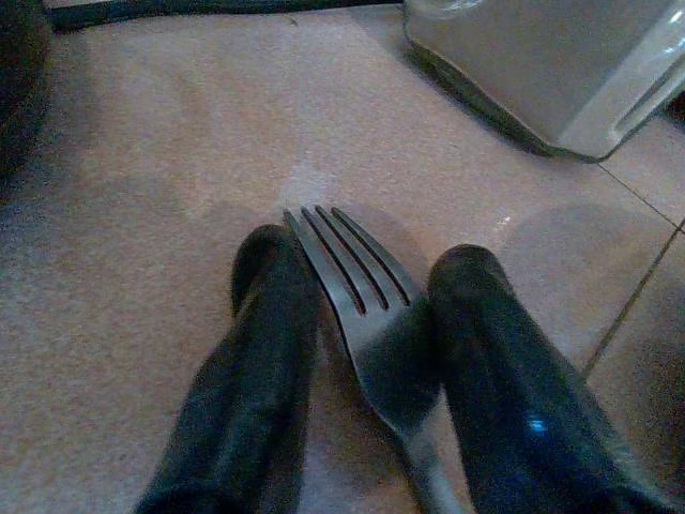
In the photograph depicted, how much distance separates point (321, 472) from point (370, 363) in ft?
0.074

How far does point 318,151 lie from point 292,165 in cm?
1.2

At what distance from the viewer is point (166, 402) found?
8.4cm

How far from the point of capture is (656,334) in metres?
0.133

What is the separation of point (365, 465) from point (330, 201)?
0.235 ft

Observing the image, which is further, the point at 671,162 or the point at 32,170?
the point at 671,162

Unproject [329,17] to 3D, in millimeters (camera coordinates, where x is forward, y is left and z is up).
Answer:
(195, 7, 109)

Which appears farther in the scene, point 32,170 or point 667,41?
point 667,41

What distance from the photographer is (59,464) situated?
7.4cm

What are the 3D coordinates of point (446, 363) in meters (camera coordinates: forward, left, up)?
(0.080, -0.019, -0.019)

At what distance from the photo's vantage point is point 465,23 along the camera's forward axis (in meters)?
0.174

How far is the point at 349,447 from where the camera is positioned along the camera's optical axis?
0.086 meters

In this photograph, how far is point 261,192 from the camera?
0.400 ft

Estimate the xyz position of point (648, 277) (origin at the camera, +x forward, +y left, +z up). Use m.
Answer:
(0.149, -0.106, -0.007)

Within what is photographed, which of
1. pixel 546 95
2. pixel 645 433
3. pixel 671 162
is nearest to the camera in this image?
pixel 645 433

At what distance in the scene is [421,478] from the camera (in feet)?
0.275

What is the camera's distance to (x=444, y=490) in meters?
0.083

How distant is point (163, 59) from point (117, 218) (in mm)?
71

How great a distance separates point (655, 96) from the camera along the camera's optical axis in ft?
0.510

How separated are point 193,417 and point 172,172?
3.08 inches

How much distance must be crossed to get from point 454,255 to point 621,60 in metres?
0.107

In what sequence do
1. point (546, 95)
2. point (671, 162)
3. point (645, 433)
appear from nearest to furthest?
1. point (645, 433)
2. point (546, 95)
3. point (671, 162)

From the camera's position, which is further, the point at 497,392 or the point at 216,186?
the point at 216,186
